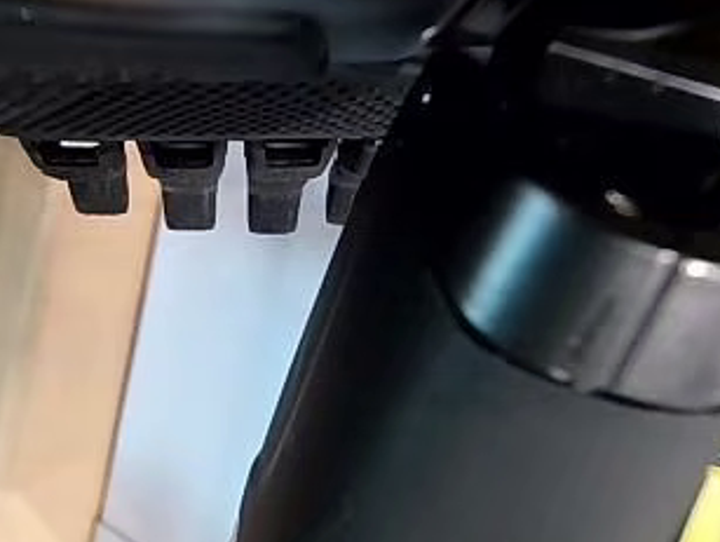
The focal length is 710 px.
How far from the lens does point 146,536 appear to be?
0.54m

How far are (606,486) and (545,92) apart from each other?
0.04 m

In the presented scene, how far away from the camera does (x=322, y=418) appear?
2.99 inches

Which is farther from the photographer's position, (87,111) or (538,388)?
(87,111)

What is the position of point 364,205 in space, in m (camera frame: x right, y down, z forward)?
(0.000, -0.007, 0.074)

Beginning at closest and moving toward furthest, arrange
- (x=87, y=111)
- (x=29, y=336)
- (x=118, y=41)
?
(x=118, y=41) → (x=87, y=111) → (x=29, y=336)

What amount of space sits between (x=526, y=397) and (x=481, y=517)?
0.047 ft

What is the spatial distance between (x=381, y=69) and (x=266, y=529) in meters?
0.05

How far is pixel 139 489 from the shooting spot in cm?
54.5

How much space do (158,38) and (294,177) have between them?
120 millimetres

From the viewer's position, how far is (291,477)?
0.08 metres

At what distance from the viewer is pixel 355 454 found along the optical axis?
0.07m

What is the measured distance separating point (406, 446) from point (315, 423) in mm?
11

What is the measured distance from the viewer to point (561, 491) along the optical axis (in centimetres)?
7.2

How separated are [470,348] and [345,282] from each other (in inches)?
0.59

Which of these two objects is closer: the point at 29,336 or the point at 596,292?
the point at 596,292

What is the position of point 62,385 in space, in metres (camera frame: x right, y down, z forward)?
(-0.232, 0.092, 0.529)

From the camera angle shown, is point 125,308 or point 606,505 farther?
point 125,308

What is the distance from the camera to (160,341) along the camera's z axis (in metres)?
0.55

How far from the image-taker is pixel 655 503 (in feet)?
0.24

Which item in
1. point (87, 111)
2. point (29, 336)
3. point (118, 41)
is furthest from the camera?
point (29, 336)

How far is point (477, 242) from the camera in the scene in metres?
0.07

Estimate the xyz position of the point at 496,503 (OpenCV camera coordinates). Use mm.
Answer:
(13, 23, 73)
